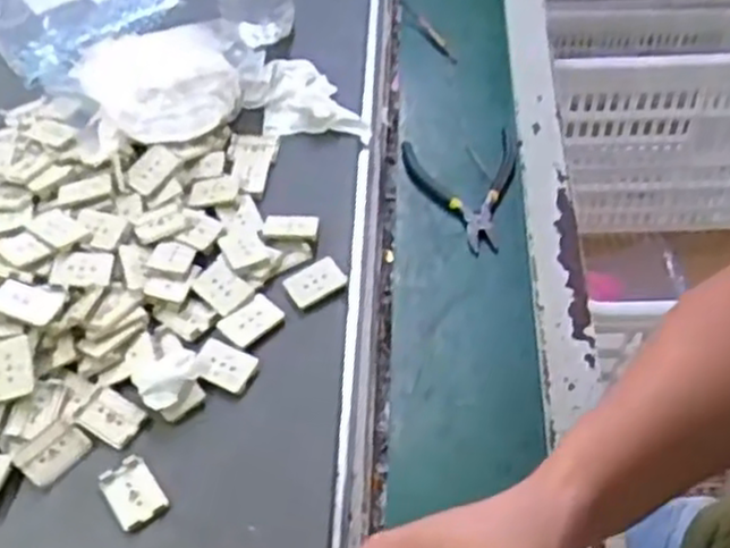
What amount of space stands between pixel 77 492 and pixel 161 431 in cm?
5.6

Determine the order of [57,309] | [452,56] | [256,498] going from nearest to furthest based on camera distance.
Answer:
[256,498], [57,309], [452,56]

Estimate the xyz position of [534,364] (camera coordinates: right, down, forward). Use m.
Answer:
(0.114, 0.061, 0.559)

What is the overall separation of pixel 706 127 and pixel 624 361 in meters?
0.402

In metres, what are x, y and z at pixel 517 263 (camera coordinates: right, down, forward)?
(0.113, -0.008, 0.619)

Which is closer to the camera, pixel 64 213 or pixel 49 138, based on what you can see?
pixel 64 213

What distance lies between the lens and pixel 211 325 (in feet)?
1.802

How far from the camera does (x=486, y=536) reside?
340 mm

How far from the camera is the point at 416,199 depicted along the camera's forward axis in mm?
655

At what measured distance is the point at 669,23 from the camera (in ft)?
5.532

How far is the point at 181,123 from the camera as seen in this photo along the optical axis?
64.0 cm

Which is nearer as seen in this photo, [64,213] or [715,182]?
[64,213]

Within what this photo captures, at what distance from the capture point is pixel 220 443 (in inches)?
19.83

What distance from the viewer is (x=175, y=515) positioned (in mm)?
476

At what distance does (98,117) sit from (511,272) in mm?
323

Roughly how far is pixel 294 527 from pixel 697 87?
783 mm

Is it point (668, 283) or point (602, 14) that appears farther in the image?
point (602, 14)

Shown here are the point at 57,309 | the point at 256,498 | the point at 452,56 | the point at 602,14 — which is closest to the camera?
the point at 256,498

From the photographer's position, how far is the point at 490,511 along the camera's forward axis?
35.6cm

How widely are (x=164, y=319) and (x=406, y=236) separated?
18.9cm

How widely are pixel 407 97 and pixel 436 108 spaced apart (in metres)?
0.031

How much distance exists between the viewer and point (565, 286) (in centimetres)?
59.8

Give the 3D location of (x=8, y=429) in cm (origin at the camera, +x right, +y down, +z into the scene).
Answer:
(-21.0, 9.2, 50.5)
